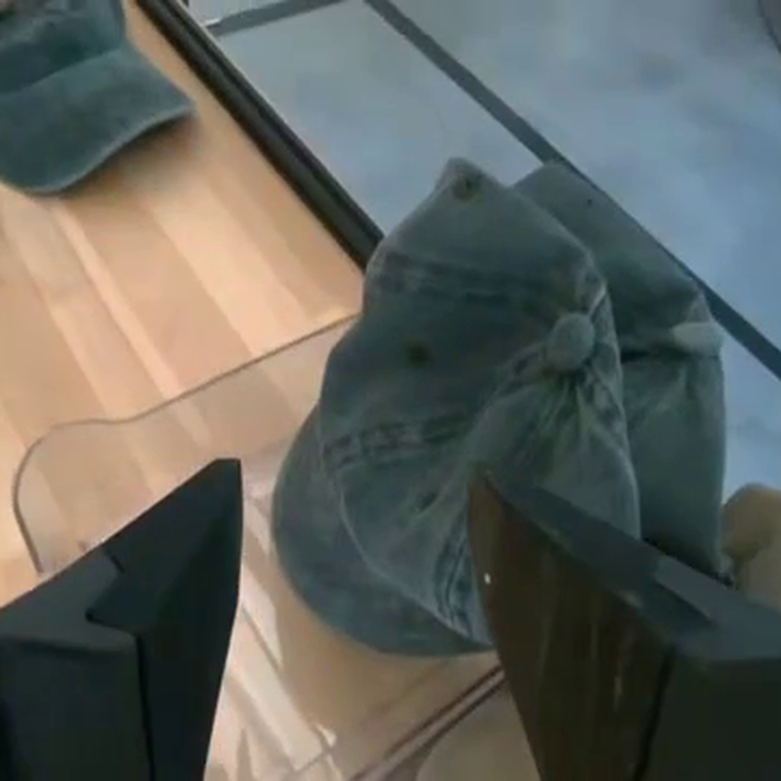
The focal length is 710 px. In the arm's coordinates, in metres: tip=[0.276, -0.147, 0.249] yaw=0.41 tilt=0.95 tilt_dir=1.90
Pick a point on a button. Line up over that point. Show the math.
Button: pixel (569, 348)
Where the gripper would land: (254, 745)
Error right in the image ≈ 0.073 m
Error up in the image ≈ 0.074 m
Image right, in the arm's axes = (cos(yaw), sin(yaw)) = (cos(0.41), sin(0.41)) = (0.917, 0.399)
Image up, in the arm's axes = (-sin(yaw), cos(yaw)) = (-0.399, 0.917)
Move = error right * image right + error up * image up = 0.073 * (0.917, 0.399) + 0.074 * (-0.399, 0.917) = (0.037, 0.097) m
New position = tip + move = (0.276, -0.147) + (0.037, 0.097) = (0.313, -0.050) m
Distance to move = sqrt(0.037^2 + 0.097^2) = 0.104 m
Lined up already (within 0.02 m)? 0.104 >= 0.02, so no
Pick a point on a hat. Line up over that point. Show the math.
Hat: pixel (474, 365)
Where the gripper would land: (254, 745)
Error right in the image ≈ 0.059 m
Error up in the image ≈ 0.092 m
Image right, in the arm's axes = (cos(yaw), sin(yaw)) = (cos(0.41), sin(0.41)) = (0.917, 0.399)
Image up, in the arm's axes = (-sin(yaw), cos(yaw)) = (-0.399, 0.917)
Move = error right * image right + error up * image up = 0.059 * (0.917, 0.399) + 0.092 * (-0.399, 0.917) = (0.017, 0.108) m
New position = tip + move = (0.276, -0.147) + (0.017, 0.108) = (0.293, -0.039) m
Distance to move = sqrt(0.017^2 + 0.108^2) = 0.109 m
Lined up already (within 0.02 m)? 0.109 >= 0.02, so no
